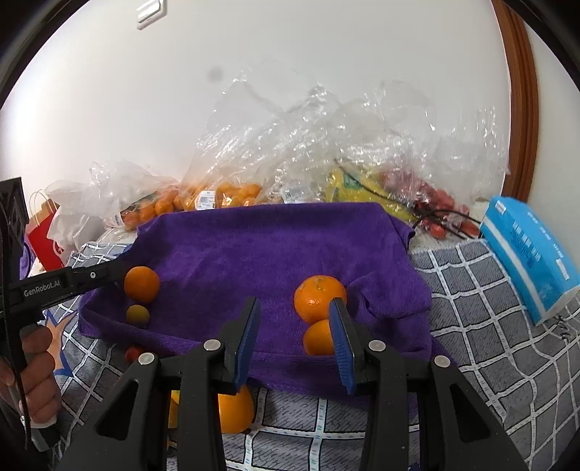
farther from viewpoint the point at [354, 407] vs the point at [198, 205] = point at [198, 205]
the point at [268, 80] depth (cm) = 31.5
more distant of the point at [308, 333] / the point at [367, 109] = point at [367, 109]
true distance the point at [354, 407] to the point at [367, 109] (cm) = 27.8
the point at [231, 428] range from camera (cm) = 10.0
